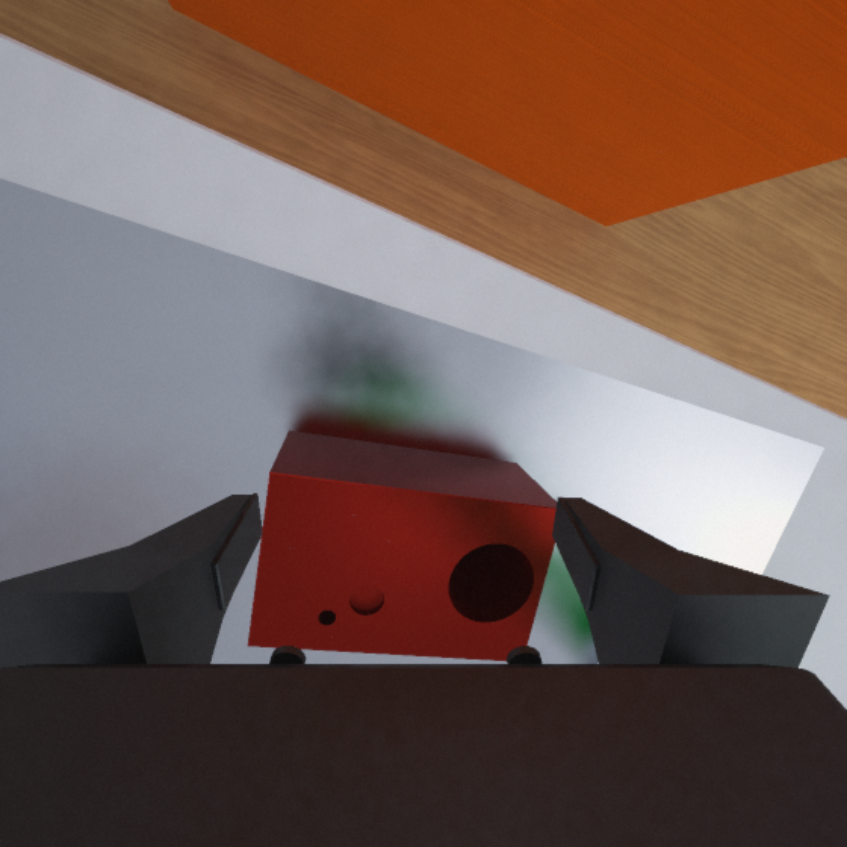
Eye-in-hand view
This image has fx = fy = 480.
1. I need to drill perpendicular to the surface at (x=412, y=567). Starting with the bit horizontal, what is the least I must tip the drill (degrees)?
90
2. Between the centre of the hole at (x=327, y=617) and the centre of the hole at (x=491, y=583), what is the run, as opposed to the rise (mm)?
80
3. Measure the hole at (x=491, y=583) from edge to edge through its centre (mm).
43
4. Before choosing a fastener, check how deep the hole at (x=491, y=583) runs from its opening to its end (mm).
60
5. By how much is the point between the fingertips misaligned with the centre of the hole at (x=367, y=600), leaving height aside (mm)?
81
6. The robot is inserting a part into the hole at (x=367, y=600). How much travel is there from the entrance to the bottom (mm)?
4
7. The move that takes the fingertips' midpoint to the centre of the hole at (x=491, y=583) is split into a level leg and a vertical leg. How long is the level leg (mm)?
93
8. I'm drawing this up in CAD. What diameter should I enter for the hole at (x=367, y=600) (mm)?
16
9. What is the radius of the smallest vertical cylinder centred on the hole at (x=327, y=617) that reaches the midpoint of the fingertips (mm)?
93
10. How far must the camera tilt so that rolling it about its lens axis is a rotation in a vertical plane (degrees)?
73
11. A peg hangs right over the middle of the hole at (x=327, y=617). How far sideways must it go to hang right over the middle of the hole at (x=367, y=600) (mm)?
20
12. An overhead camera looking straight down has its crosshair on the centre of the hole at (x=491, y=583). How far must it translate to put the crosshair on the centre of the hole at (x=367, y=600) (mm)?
60
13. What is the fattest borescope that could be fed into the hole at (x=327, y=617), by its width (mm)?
8
